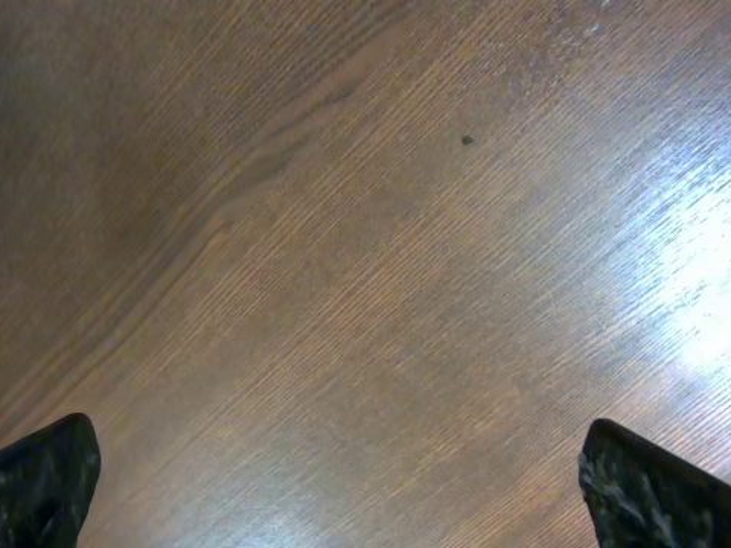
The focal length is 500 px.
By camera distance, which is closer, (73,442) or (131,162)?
(73,442)

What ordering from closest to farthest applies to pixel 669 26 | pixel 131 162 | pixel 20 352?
pixel 669 26 → pixel 131 162 → pixel 20 352

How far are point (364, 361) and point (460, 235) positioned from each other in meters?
0.09

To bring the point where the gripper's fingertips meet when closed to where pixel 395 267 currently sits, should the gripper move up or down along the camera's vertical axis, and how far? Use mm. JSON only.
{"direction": "up", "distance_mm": 38}

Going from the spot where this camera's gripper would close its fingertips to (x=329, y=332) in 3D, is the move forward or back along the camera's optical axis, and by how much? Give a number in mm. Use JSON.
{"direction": "forward", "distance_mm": 187}

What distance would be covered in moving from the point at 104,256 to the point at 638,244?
11.52 inches

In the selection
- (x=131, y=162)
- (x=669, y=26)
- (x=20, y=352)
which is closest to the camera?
(x=669, y=26)

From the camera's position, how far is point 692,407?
28.1cm

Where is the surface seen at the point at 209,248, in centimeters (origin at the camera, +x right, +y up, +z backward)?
(-8.8, 1.4, -27.3)

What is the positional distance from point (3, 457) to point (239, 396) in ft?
0.75

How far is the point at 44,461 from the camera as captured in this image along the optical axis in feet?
0.25

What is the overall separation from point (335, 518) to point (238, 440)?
79mm

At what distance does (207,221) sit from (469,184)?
0.14 metres

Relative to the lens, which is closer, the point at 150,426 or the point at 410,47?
the point at 410,47

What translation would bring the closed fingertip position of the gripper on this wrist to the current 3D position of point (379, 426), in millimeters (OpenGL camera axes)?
(14, -56, -199)

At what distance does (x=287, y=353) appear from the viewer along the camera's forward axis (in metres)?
0.29

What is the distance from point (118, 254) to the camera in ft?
0.91

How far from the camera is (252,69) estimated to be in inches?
9.84

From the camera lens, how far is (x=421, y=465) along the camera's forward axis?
0.30 m

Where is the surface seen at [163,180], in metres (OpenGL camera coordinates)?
(-0.111, 0.052, -0.266)

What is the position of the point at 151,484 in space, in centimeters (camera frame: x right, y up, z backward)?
(-13.9, -13.7, -31.2)

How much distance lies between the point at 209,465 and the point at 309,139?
20.9 centimetres

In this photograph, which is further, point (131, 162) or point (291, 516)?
point (291, 516)

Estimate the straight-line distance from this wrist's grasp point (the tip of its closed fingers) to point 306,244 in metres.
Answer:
0.18

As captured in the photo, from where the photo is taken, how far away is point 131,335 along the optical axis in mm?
289

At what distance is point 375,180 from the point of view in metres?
0.26

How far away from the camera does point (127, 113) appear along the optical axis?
0.26 meters
